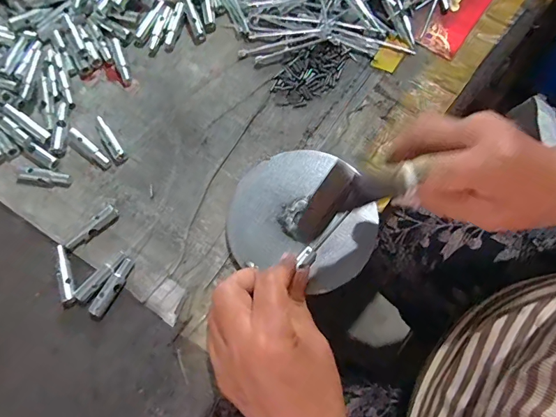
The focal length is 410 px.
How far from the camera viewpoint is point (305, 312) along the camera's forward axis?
30.8 cm

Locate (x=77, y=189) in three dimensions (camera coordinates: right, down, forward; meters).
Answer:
(-0.184, -0.018, 0.390)

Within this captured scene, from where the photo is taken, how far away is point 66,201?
0.388 m

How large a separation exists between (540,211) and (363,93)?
0.192m

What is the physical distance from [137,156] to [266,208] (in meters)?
0.138

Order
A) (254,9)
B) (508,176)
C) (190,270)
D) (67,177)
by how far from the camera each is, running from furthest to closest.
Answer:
(254,9) > (67,177) > (190,270) > (508,176)

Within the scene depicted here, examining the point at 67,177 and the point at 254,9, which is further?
the point at 254,9

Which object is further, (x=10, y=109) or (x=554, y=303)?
(x=10, y=109)

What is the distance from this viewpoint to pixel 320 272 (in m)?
0.342

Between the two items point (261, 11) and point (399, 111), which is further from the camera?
point (261, 11)

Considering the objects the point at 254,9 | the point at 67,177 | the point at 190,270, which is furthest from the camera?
the point at 254,9

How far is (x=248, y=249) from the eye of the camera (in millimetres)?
345

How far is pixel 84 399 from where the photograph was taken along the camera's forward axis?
331mm

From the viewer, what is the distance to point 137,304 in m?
0.352

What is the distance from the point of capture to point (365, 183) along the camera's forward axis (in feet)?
0.823

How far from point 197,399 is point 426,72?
1.159 feet

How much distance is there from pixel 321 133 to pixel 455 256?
199mm

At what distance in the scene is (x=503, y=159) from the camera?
0.777 feet

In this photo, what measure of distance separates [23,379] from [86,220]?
13.5cm

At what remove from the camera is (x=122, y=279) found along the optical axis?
35.4cm

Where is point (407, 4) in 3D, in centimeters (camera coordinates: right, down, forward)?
(13.1, -20.5, 40.6)

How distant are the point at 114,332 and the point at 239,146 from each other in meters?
0.193

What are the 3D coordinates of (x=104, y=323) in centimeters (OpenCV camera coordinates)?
(-14.3, 9.5, 34.8)
